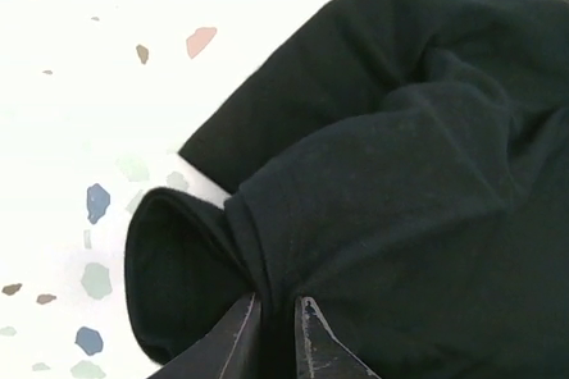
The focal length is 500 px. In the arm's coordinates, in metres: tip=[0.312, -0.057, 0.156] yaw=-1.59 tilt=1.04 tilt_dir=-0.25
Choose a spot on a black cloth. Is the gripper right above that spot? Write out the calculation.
Black cloth: at (492, 277)
Going straight down, the gripper lands at: (193, 302)
Offset right in the picture ≈ 0.208 m
Offset up in the picture ≈ 0.018 m
Picture right, in the arm's axes = (cos(yaw), sin(yaw)) = (cos(-1.59), sin(-1.59)) = (-0.019, -1.000)
Picture up, in the arm's axes = (-sin(yaw), cos(yaw)) = (1.000, -0.019)
Move = offset right * picture right + offset up * picture up = 0.208 * (-0.019, -1.000) + 0.018 * (1.000, -0.019) = (0.014, -0.208) m
New position = tip + move = (0.312, -0.057) + (0.014, -0.208) = (0.326, -0.265) m
Distance to move = sqrt(0.014^2 + (-0.208)^2) = 0.208 m
Lined up (within 0.02 m)? 0.208 >= 0.02, so no
